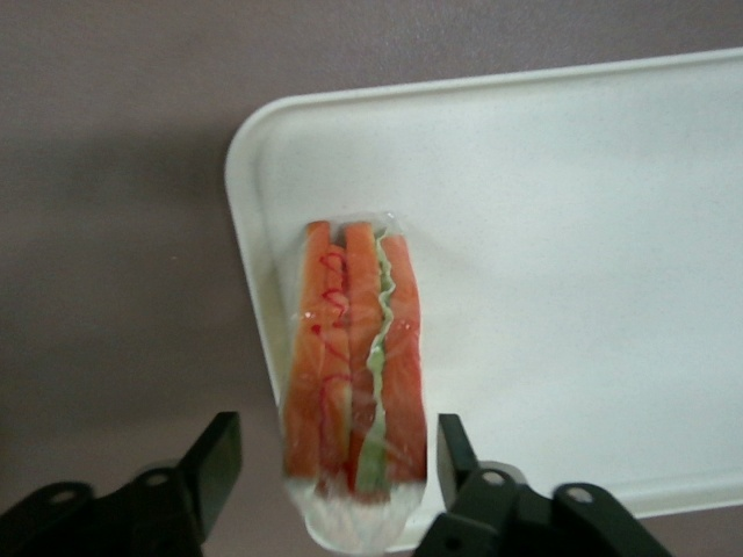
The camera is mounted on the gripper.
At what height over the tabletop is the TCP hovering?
7.2 cm
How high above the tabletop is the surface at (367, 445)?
9.3 cm
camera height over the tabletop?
20.3 cm
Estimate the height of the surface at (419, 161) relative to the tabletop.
0.0 cm
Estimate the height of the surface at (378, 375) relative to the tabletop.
7.6 cm
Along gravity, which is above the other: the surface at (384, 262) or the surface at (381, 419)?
the surface at (381, 419)
